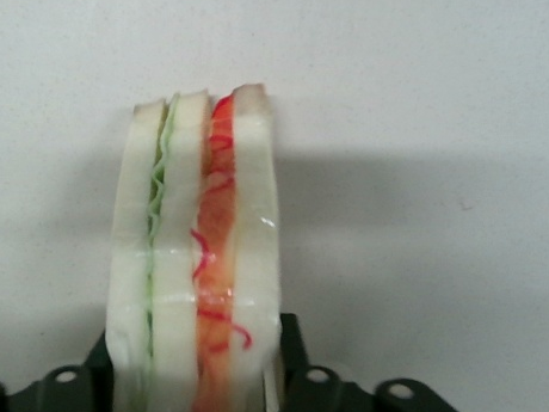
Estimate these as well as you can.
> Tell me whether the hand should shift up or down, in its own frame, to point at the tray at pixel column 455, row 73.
up
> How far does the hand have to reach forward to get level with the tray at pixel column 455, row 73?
3.3 centimeters
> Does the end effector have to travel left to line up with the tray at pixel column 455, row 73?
no
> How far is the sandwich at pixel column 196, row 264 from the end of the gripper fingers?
4.8 centimeters
